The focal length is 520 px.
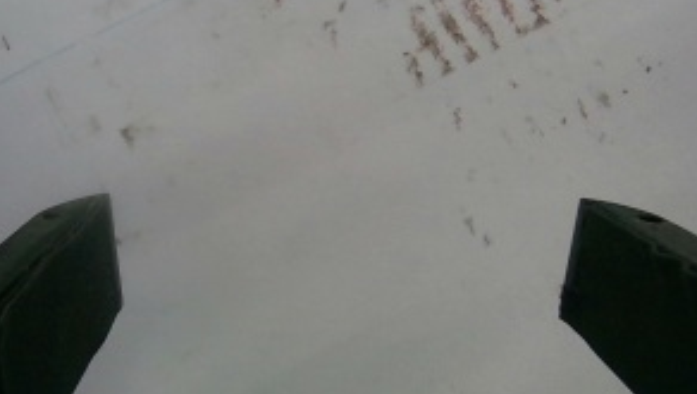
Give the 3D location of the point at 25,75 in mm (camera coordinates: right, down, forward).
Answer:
(-126, -48, 187)

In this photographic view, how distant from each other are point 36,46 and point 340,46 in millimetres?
119

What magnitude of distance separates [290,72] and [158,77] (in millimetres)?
52

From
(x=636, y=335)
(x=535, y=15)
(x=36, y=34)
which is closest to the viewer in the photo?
(x=636, y=335)

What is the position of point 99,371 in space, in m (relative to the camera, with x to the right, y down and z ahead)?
(-0.103, 0.072, 0.203)

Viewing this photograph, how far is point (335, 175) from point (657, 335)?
144 mm

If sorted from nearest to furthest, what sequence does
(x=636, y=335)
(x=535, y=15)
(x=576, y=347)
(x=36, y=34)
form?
1. (x=636, y=335)
2. (x=36, y=34)
3. (x=535, y=15)
4. (x=576, y=347)

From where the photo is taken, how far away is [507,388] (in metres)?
0.24

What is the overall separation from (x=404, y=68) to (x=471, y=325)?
0.11m

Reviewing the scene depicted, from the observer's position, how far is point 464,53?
21.6 cm

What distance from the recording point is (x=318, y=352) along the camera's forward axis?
21.9 centimetres

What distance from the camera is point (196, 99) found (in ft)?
0.65

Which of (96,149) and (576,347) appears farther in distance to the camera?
(576,347)

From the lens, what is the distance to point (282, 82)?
0.671 feet

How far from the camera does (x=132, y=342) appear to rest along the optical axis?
8.06 inches

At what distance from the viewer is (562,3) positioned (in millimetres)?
221

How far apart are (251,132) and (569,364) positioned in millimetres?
170

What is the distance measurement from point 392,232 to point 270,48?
0.294 ft

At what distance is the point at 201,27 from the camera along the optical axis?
0.20 metres

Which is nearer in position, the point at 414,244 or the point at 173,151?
the point at 173,151

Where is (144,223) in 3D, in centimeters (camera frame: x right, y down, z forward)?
(-8.2, 1.1, 20.1)

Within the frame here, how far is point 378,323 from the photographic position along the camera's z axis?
222 mm

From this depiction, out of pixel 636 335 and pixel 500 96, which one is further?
pixel 500 96
